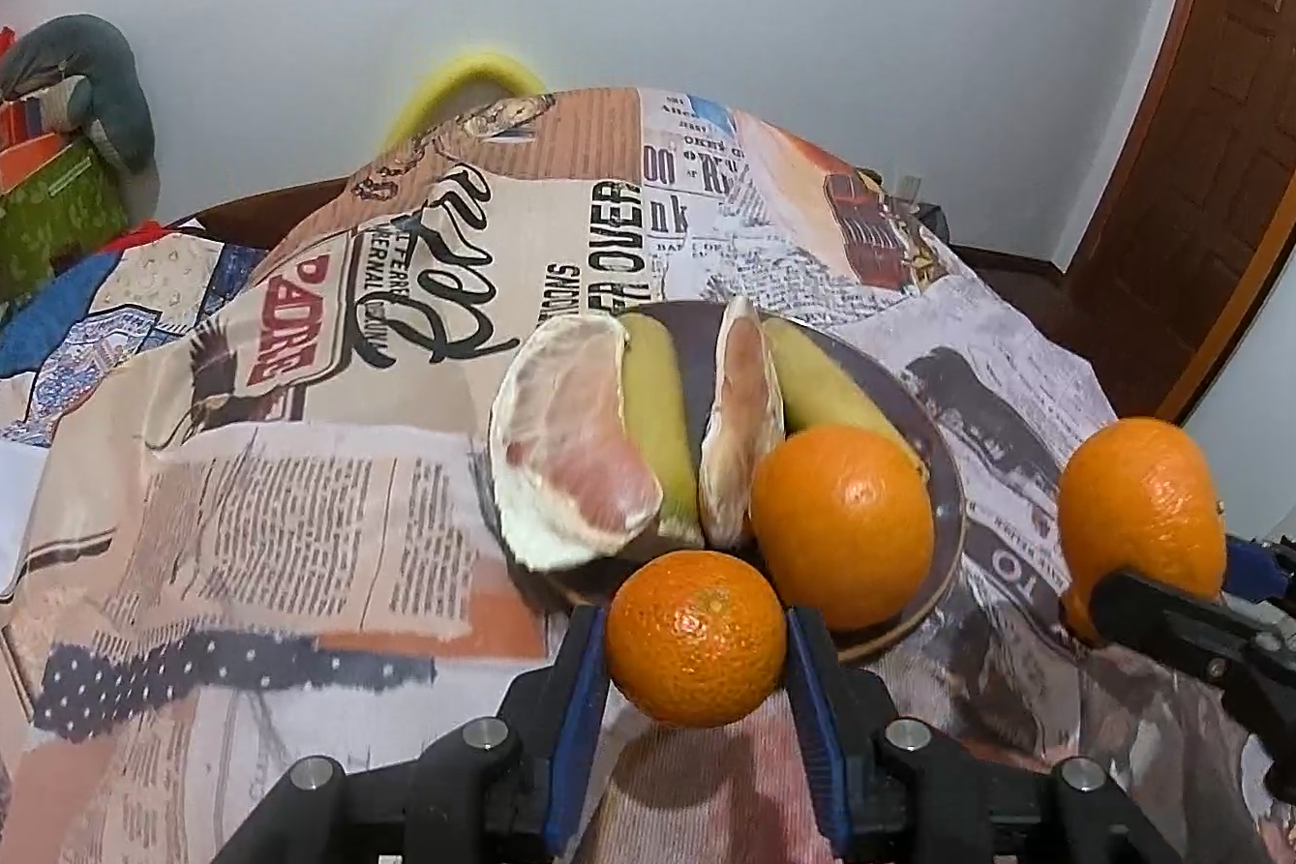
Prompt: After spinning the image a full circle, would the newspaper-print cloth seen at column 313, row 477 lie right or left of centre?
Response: left

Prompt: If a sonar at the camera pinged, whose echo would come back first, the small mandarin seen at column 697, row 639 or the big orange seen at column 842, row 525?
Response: the small mandarin

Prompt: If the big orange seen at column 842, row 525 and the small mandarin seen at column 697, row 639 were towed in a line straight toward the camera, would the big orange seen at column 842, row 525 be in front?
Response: no

